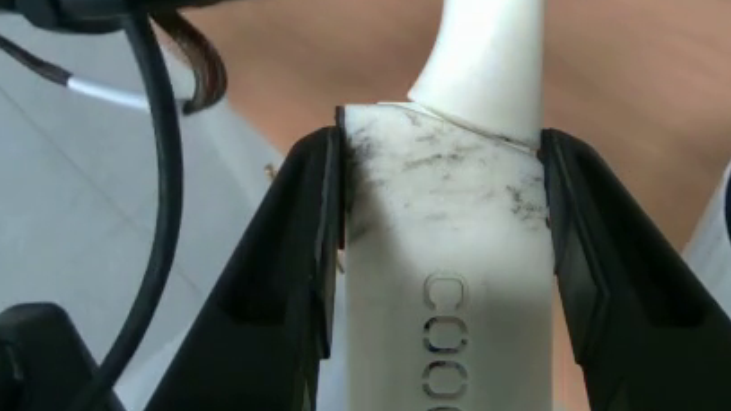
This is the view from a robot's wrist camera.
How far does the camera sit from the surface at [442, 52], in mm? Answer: 130 millimetres, roughly.
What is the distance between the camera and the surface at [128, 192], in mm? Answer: Its depth is about 1069 millimetres.
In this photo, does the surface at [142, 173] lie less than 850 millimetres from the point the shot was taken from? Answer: Nope.
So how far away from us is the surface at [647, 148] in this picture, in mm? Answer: Its depth is about 536 millimetres.
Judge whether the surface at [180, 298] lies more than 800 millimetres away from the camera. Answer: Yep.
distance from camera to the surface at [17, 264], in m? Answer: Approximately 1.010 metres.
